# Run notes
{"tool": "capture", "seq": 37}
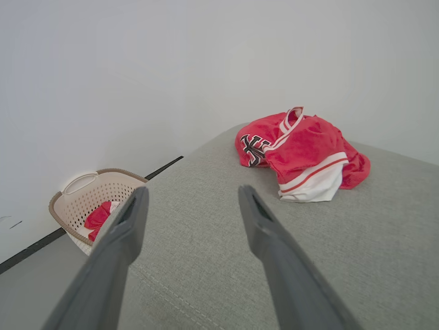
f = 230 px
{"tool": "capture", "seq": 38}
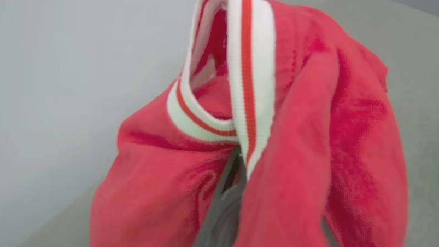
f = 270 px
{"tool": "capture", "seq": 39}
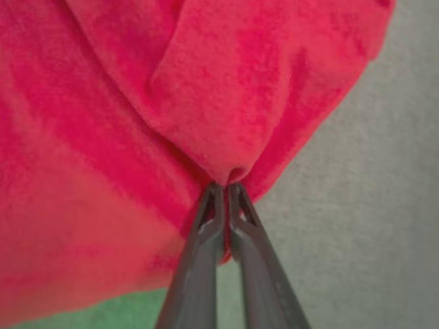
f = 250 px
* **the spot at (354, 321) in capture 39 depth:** 4.7 inches
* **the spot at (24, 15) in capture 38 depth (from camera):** 11.5 inches
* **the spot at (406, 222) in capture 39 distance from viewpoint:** 5.0 inches
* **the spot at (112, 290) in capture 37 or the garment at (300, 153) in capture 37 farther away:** the garment at (300, 153) in capture 37
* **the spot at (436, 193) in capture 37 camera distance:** 14.3 inches
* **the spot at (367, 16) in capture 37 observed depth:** 20.9 inches
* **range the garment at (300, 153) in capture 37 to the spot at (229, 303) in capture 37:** 8.1 inches
